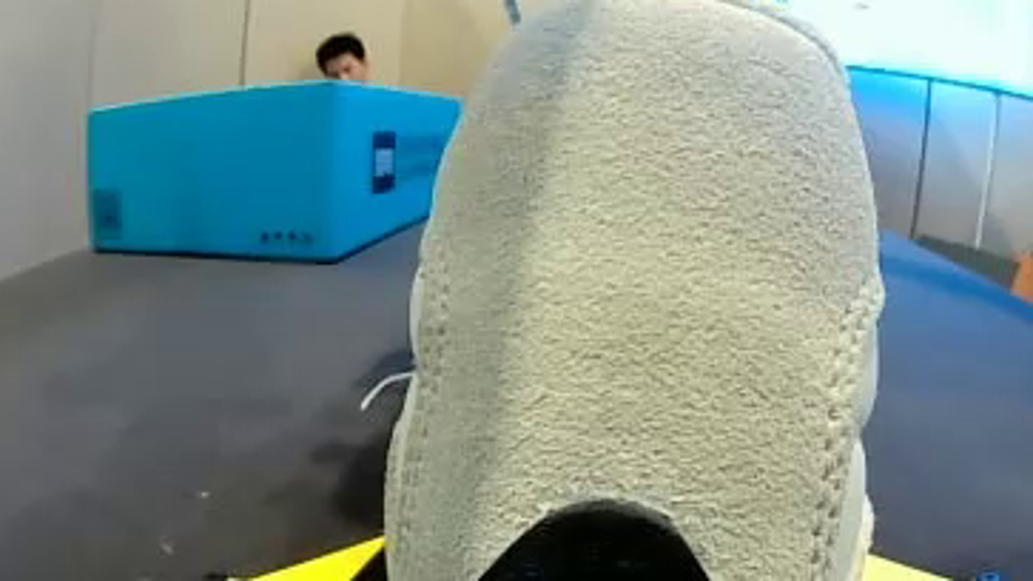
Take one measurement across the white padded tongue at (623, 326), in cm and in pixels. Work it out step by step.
Physical span ≈ 6.8 cm
Edges: (417, 295), (876, 365)
Span in the image = √((876 − 417)² + (365 − 295)²) = 464 px
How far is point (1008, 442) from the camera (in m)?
0.226
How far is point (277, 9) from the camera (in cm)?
195.9
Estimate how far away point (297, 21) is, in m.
2.039
